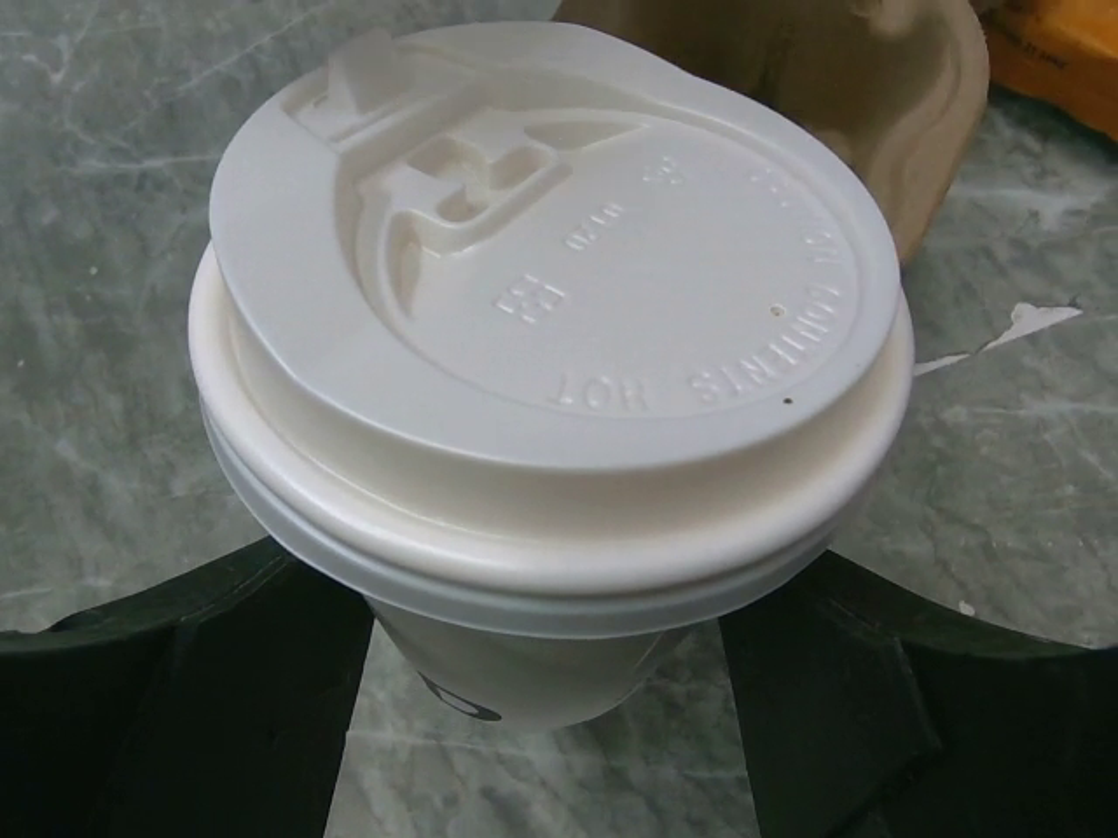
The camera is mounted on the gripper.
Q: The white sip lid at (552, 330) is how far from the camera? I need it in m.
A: Looks like 0.071 m.
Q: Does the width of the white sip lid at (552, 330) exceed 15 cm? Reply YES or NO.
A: NO.
